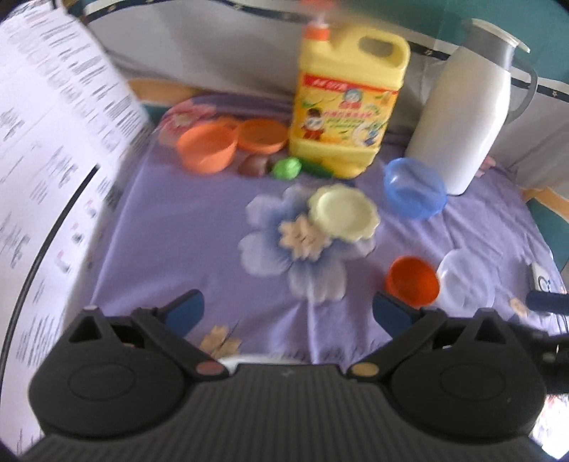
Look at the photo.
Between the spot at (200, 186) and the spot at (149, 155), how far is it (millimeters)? 124
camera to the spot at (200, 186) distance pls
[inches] 14.4
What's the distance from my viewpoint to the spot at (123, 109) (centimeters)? 41.7
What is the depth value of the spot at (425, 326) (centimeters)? 7.8
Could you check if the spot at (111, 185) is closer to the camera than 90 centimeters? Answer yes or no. yes
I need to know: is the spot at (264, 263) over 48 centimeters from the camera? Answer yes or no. no
